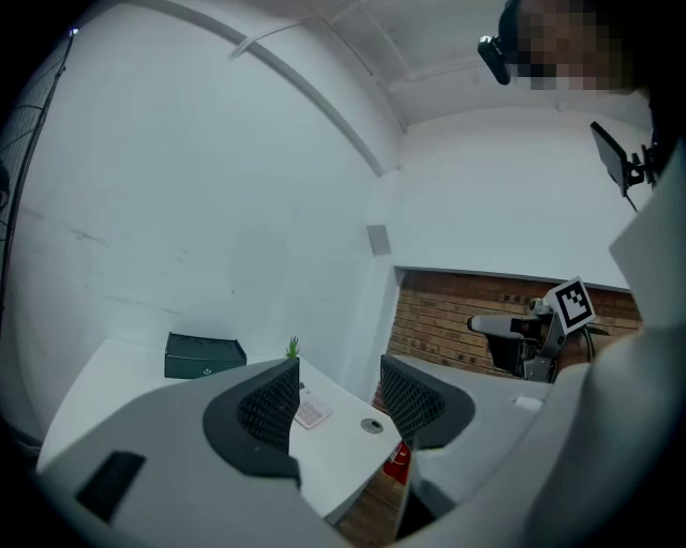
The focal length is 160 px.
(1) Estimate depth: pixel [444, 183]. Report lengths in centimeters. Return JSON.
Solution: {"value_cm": 111.3}
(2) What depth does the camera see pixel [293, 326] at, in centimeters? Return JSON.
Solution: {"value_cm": 80.1}
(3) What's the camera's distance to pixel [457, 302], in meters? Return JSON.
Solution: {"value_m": 1.007}
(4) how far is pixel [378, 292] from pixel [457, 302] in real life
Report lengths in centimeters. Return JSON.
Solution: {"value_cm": 57.6}
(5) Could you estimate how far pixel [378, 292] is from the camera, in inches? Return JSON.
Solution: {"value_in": 46.5}
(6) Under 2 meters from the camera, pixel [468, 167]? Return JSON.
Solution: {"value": true}
